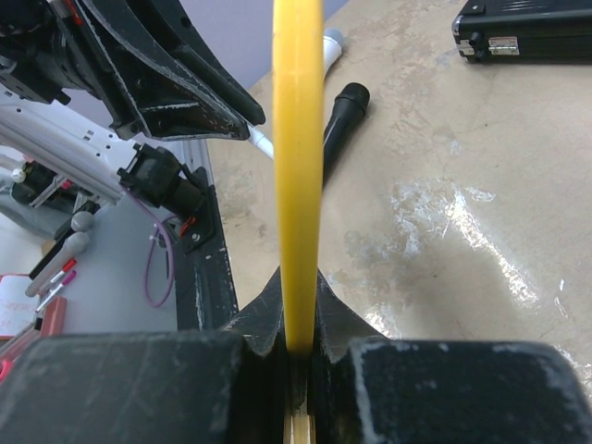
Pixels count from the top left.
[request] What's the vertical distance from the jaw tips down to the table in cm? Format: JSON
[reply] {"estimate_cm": 23.3}
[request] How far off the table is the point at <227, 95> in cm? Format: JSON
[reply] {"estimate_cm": 25.2}
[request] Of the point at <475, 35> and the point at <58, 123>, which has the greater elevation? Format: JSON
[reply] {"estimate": "point at <58, 123>"}
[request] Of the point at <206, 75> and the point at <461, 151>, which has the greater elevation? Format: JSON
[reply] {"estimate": "point at <206, 75>"}
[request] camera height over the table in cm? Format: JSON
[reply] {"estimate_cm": 34.4}
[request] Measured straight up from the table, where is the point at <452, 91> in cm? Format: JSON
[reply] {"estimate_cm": 0.0}
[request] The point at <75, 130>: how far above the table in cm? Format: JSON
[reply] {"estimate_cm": 22.7}
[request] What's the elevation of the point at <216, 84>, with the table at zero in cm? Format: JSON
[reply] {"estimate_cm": 26.0}
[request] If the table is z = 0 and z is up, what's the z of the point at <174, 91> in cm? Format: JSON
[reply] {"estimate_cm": 27.1}
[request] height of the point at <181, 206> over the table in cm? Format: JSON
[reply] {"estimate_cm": 3.9}
